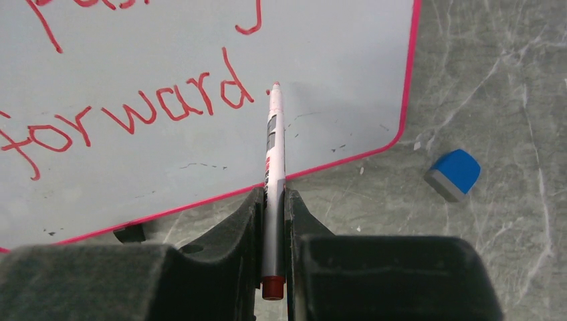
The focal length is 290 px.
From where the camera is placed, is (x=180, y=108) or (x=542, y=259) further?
(x=542, y=259)

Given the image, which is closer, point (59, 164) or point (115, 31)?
point (115, 31)

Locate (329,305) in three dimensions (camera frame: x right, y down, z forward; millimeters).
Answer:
(4, 16, 31)

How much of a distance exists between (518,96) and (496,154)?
0.085 m

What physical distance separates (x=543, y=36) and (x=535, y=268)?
297mm

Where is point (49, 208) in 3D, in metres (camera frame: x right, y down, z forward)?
(-0.217, 0.045, 0.259)

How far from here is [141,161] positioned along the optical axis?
0.248 m

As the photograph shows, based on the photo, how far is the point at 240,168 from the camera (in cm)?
27.9

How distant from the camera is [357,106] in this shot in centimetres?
26.1

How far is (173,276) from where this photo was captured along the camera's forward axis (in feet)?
0.134

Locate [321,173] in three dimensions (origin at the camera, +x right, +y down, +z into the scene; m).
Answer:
(0.038, 0.017, 0.336)

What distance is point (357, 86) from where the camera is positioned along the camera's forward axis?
0.245 m

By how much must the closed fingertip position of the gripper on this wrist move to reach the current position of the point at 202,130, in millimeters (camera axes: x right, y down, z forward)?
(-65, -42, 91)

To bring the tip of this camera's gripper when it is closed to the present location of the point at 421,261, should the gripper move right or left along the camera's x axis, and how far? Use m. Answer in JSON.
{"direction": "right", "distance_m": 0.021}

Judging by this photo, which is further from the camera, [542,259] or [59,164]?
[542,259]

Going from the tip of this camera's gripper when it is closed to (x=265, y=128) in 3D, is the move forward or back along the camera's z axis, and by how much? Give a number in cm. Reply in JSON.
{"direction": "forward", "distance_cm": 10.3}

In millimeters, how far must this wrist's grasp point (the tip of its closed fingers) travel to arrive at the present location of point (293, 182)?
184

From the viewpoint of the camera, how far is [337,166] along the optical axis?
0.338 metres

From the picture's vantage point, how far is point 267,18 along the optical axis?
187mm

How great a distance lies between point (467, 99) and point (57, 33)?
0.407 m

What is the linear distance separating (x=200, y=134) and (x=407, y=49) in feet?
0.601

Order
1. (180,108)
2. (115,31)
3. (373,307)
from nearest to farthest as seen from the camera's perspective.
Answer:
1. (373,307)
2. (115,31)
3. (180,108)

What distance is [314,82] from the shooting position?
9.06 inches

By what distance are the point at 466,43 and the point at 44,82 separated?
17.47 inches

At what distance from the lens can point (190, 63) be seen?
198mm

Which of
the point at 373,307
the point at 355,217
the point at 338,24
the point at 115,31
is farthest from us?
the point at 355,217

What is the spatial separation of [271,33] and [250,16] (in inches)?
0.69
